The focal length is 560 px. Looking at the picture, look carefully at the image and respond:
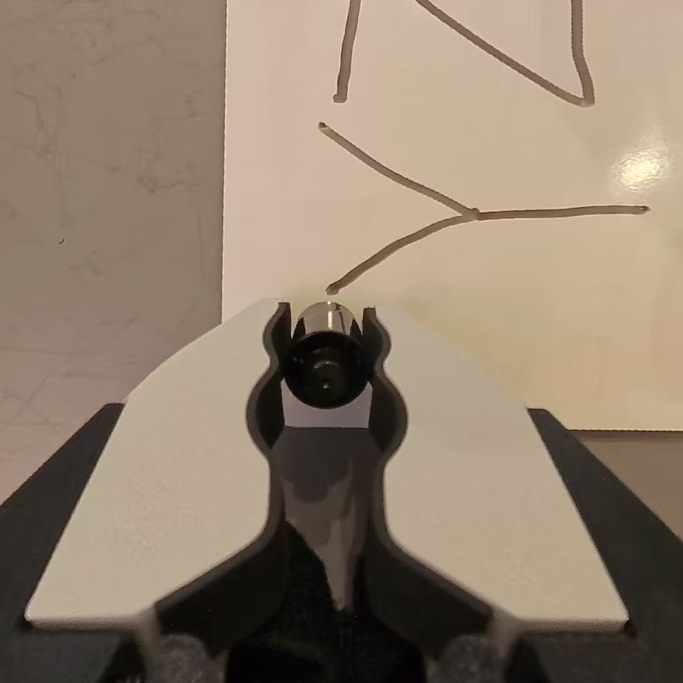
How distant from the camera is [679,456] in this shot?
0.497 ft

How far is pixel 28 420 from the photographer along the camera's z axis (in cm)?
14.3

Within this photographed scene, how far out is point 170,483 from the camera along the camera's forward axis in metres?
0.08

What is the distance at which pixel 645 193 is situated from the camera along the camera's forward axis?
0.15 m

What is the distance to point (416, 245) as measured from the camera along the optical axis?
15.0 centimetres

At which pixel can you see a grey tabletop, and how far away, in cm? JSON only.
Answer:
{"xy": [21, 12], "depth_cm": 14.7}

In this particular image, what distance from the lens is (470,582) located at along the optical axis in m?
0.07

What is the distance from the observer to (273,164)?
149mm

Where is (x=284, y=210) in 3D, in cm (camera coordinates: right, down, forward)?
(-1.6, -3.4, 14.8)

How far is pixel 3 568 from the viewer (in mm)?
66

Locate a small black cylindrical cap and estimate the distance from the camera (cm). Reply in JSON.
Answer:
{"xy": [323, 355], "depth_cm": 11.5}
